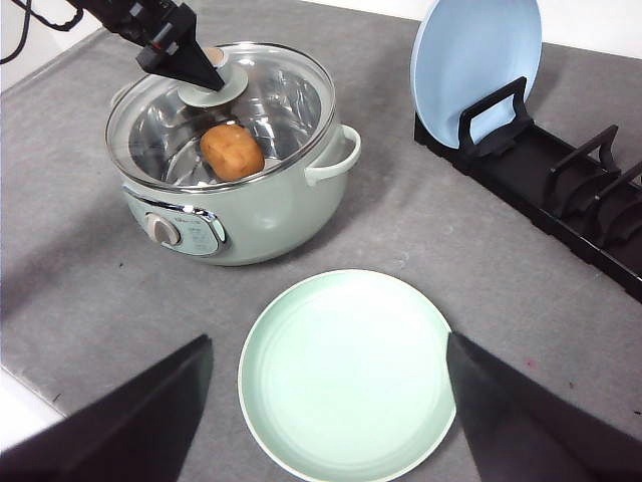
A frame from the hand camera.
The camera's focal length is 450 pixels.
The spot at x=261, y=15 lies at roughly 34.7 inches from the camera.
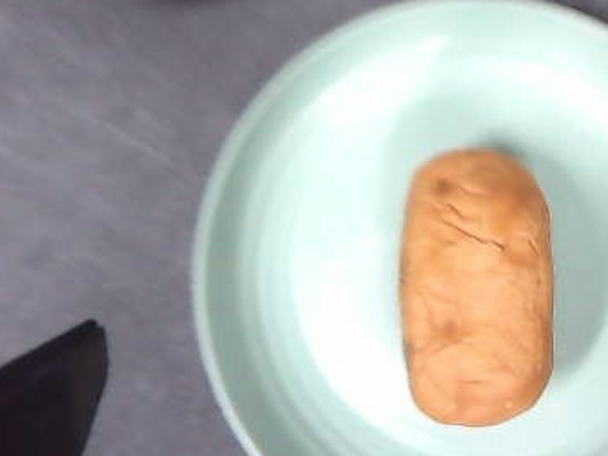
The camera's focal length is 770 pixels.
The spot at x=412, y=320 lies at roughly 9.8 inches from the camera.
